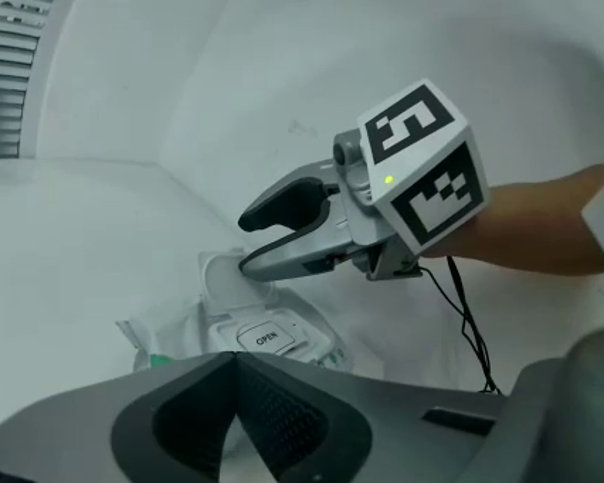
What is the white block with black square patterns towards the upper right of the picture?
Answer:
It is a block covered in black-and-white square markers, attached to a hand-held gripper.
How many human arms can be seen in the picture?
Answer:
Just one
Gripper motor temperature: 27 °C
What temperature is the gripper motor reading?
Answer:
The gripper motor is reading 27 °C.
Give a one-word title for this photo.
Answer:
Grippers
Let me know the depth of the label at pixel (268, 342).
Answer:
Approximately 6.0 inches
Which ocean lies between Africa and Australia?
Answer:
The Indian Ocean
